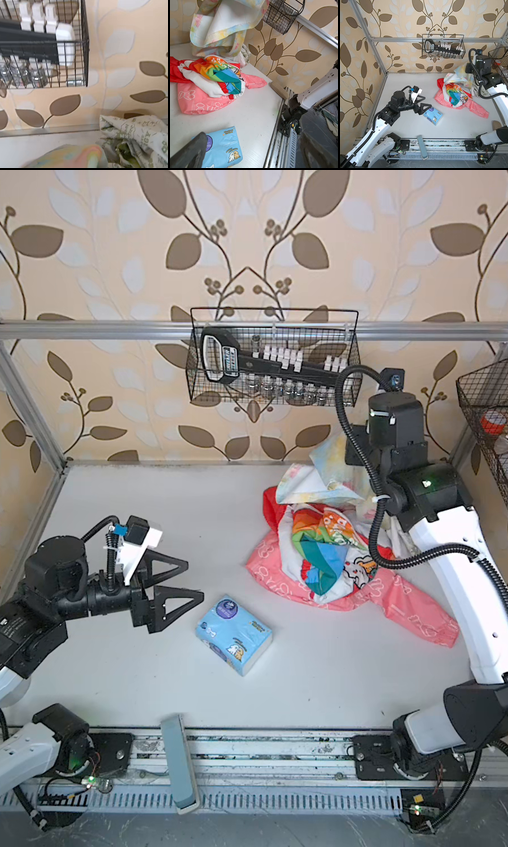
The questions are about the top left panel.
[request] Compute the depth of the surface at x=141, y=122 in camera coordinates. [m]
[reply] The surface at x=141, y=122 sits about 0.457 m away.
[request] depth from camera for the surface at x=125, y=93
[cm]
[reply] Maybe 55.4 cm.
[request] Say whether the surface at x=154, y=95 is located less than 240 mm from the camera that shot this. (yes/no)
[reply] no
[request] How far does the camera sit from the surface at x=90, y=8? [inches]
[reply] That's 15.4 in.
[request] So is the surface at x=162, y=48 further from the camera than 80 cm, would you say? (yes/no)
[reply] no
